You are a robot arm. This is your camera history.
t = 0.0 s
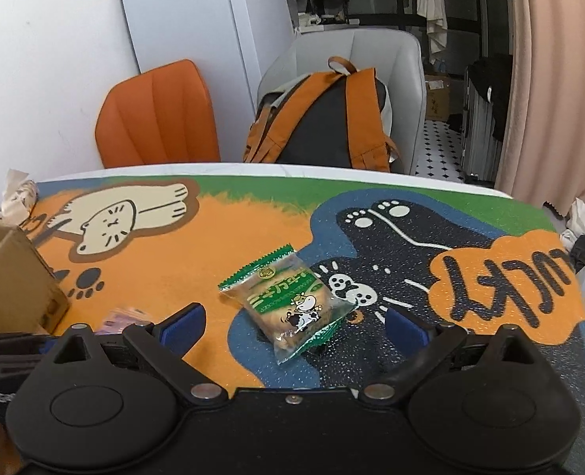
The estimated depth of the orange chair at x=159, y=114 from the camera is nine hundred nine millimetres.
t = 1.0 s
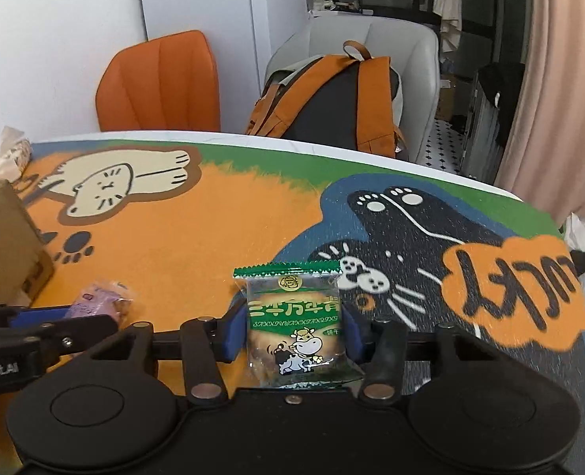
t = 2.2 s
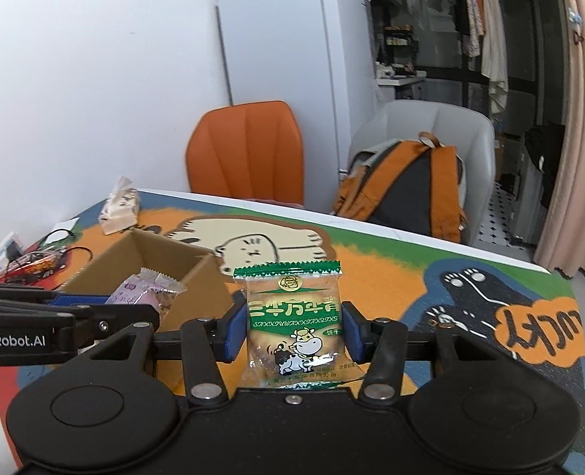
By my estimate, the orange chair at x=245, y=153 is one thousand one hundred twenty-one millimetres from the camera.
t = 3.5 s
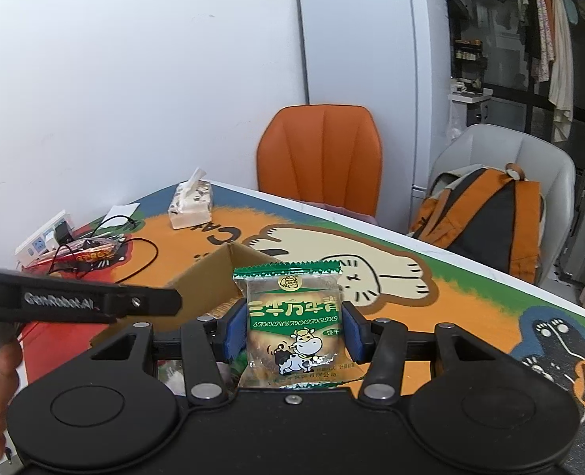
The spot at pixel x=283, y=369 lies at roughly one hundred eighteen millimetres from the camera.
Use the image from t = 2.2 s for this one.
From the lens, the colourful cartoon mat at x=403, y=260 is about four hundred four millimetres away.
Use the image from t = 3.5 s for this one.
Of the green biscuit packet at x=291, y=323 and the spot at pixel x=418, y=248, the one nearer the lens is the green biscuit packet at x=291, y=323.
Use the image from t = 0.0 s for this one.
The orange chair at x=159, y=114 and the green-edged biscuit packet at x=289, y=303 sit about nine hundred ninety-three millimetres from each other.
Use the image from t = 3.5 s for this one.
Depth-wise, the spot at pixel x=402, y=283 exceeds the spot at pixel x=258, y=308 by two hundred seventy millimetres.
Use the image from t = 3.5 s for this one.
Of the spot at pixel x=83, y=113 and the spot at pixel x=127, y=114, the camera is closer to the spot at pixel x=83, y=113.
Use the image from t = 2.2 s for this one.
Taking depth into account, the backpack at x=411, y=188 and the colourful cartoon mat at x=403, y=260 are three hundred thirty-three millimetres apart.
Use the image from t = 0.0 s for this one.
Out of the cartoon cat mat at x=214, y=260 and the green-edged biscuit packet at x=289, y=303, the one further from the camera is the cartoon cat mat.
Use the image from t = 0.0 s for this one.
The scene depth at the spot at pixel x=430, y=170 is one thousand six hundred sixty-six millimetres.
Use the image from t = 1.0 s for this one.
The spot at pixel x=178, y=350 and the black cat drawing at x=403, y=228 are one hundred ninety-one millimetres apart.
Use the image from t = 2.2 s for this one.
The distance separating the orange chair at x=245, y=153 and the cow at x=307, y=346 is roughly one thousand eighty-five millimetres.
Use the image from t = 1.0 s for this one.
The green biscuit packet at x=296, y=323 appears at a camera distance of one hundred twenty-eight millimetres.
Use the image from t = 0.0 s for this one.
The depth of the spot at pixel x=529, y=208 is two hundred thirty-five millimetres.
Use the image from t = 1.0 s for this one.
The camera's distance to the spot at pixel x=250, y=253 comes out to two hundred twelve millimetres.
